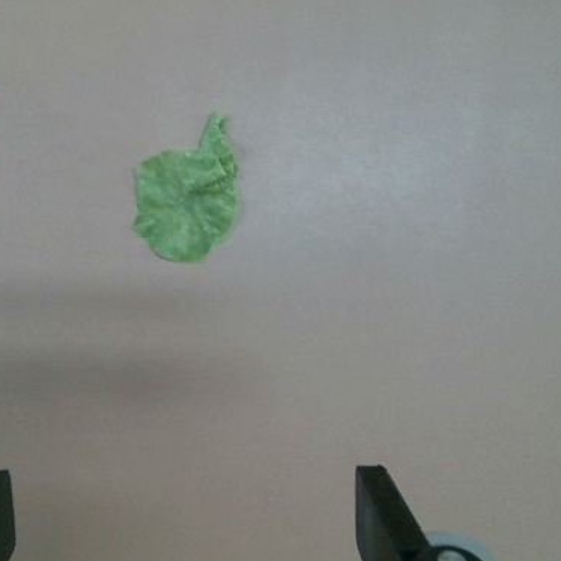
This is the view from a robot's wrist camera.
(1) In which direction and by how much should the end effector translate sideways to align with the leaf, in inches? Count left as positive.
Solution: 0.9
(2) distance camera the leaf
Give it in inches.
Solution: 23.0
